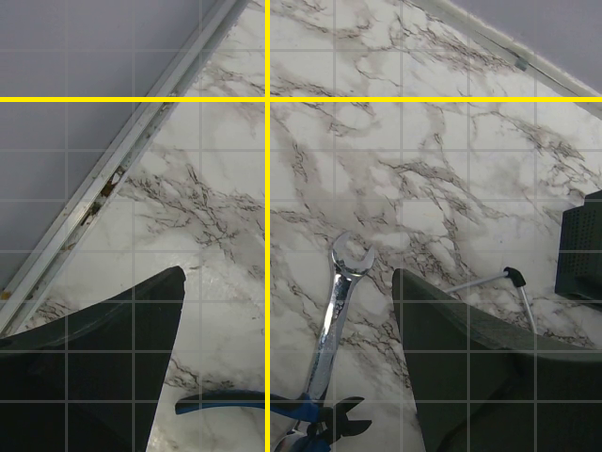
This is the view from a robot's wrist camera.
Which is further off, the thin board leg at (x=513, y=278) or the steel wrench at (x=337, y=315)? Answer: thin board leg
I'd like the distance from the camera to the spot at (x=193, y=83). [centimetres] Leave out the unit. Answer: 36
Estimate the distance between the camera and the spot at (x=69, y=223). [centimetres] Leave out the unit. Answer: 32
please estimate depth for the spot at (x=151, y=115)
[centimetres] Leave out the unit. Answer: 36
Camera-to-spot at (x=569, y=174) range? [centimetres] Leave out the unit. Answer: 44
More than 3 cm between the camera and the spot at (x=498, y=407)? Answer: Yes
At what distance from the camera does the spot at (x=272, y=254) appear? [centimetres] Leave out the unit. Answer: 34
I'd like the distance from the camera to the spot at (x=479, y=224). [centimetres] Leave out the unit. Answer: 39
